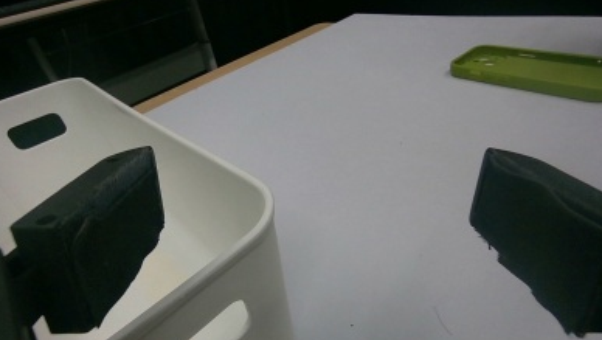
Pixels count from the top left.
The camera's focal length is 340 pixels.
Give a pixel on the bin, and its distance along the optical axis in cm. (221, 222), 17.6 cm
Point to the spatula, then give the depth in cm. Not in frame
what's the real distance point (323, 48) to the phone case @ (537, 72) 30.2 cm
